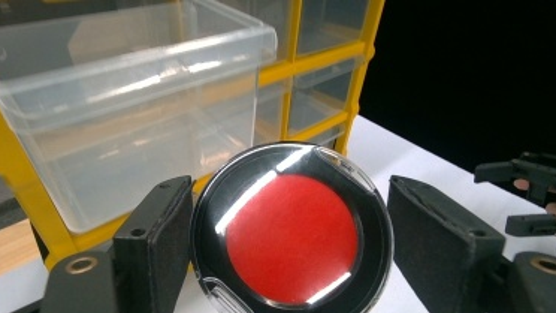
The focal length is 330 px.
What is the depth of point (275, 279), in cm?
8.0
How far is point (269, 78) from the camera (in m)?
0.315
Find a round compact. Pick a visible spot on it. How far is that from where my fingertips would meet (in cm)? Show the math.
Where the fingertips would meet: at (283, 201), depth: about 11.4 cm
Round compact: at (292, 231), depth: about 8.4 cm
Ahead = object depth - fingertip depth = 8.4 - 11.4 = -3.0 cm
Right of the fingertips: about 0.0 cm
Down from the fingertips: about 0.6 cm
Total distance = sqrt(ahead^2 + right^2 + down^2) = sqrt((-3.0)^2 + 0.0^2 + 0.6^2) = 3.1 cm
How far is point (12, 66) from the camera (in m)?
0.160
